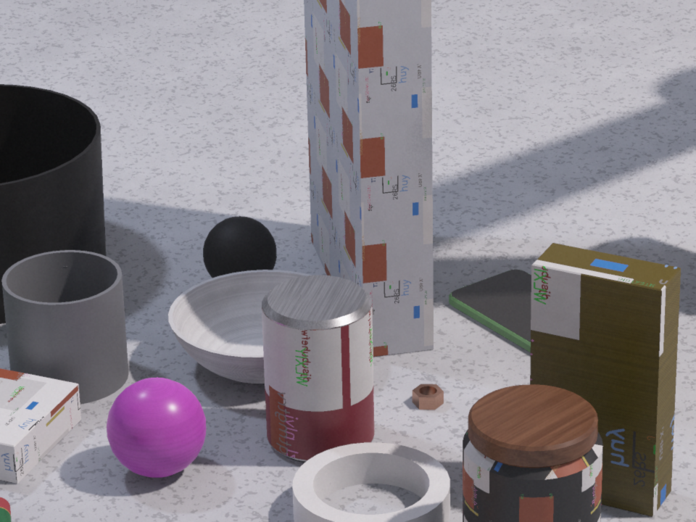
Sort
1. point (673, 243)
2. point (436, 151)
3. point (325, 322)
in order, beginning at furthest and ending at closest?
point (436, 151), point (673, 243), point (325, 322)

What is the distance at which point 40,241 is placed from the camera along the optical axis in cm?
187.2

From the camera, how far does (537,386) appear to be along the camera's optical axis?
1561mm

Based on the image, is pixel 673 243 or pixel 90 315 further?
pixel 673 243

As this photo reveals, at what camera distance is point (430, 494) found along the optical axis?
5.300ft

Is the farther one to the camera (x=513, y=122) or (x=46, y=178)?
(x=513, y=122)

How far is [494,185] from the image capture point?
2.087 metres

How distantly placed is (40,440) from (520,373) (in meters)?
0.350

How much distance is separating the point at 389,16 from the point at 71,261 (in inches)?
11.86

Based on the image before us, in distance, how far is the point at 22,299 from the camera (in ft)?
5.730

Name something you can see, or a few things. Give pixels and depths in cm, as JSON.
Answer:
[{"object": "jar", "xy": [532, 457], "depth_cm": 149.8}]

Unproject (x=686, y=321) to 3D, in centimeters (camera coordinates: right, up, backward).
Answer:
(25.2, -4.5, -186.8)

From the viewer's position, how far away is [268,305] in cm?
166.9

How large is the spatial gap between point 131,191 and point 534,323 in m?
0.578

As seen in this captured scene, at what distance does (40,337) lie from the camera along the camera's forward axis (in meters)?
1.753

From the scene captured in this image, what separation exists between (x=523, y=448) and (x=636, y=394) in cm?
12.8

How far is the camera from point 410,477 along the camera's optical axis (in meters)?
1.659

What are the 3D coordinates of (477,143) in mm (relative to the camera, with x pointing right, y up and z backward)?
(112, 101, -2164)
